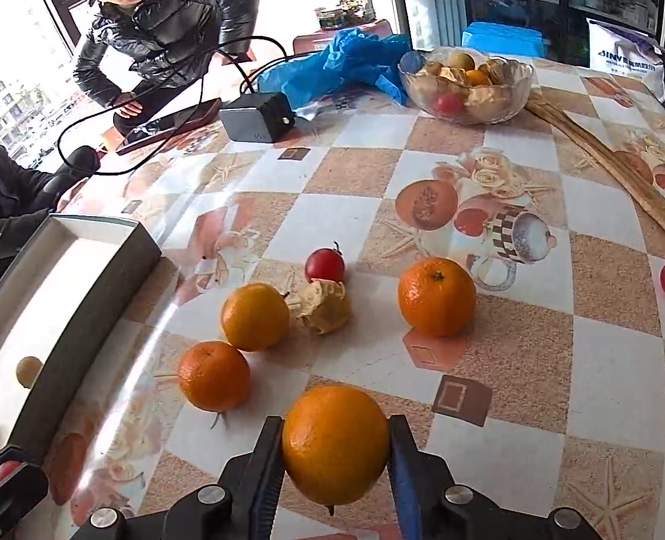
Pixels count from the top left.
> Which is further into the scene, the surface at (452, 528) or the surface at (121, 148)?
The surface at (121, 148)
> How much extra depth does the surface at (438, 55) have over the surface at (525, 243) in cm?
Approximately 11.7 centimeters
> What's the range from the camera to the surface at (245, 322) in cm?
Approximately 16.7 centimeters
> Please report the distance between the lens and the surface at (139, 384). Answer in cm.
Approximately 18.9 centimeters
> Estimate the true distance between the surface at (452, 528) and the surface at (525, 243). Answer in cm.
Approximately 17.7 centimeters
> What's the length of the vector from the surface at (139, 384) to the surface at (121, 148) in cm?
Approximately 40.0 centimeters
